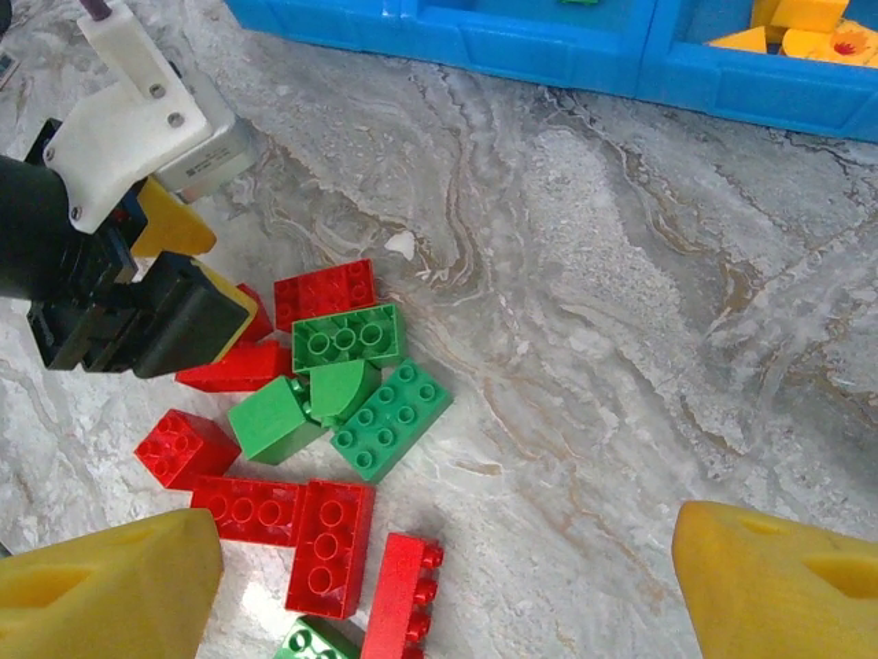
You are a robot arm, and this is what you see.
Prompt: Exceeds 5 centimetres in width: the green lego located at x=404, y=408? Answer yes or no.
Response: No

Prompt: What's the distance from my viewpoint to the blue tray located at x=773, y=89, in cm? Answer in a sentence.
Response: The estimated depth of the blue tray located at x=773, y=89 from the camera is 28.0 centimetres.

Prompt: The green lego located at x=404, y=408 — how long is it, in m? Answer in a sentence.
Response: In real life, the green lego located at x=404, y=408 is about 0.061 metres long.

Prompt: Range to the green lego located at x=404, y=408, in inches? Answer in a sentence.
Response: The camera is separated from the green lego located at x=404, y=408 by 11.3 inches.

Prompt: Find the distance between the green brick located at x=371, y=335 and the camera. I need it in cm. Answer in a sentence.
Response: The green brick located at x=371, y=335 lies at roughly 31.1 centimetres from the camera.

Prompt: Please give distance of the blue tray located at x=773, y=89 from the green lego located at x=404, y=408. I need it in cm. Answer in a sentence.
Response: Measured in 3D, the distance from the blue tray located at x=773, y=89 to the green lego located at x=404, y=408 is 25.8 centimetres.

